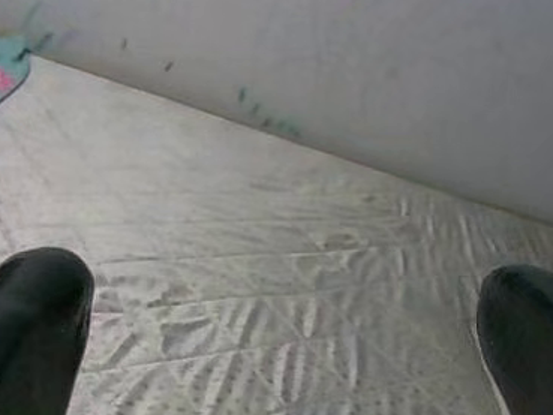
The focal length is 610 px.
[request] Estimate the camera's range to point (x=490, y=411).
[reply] 72.9 centimetres
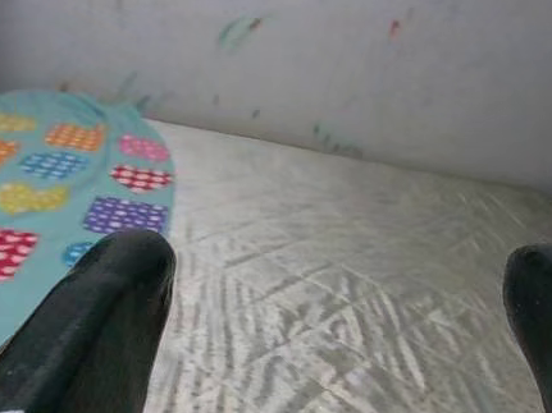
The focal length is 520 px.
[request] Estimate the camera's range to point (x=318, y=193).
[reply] 123.6 centimetres
